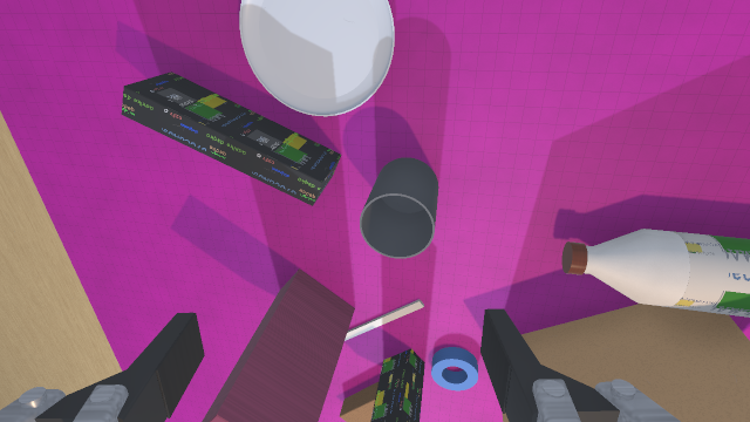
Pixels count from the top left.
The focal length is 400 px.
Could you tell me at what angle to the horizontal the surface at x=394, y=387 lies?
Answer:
90 degrees
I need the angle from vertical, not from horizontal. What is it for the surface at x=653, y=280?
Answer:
62 degrees
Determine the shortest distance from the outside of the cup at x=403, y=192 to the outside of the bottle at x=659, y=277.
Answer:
13 cm
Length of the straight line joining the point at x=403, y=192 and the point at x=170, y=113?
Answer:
21 cm
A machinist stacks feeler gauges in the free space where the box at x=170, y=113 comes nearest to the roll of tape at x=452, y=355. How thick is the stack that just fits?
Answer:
27 cm
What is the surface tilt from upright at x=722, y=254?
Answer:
27 degrees
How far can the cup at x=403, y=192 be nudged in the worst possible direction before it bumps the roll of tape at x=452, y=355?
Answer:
20 cm
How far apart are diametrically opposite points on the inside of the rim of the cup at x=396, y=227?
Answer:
6 cm
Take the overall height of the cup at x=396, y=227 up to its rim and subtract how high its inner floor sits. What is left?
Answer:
8 cm
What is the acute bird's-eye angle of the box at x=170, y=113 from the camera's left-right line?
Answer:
24 degrees
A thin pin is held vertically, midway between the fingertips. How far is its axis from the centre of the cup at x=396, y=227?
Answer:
9 cm
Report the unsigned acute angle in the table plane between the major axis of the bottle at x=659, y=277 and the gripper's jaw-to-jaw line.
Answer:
1 degree
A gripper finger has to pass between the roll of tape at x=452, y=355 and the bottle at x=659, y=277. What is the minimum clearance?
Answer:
18 cm
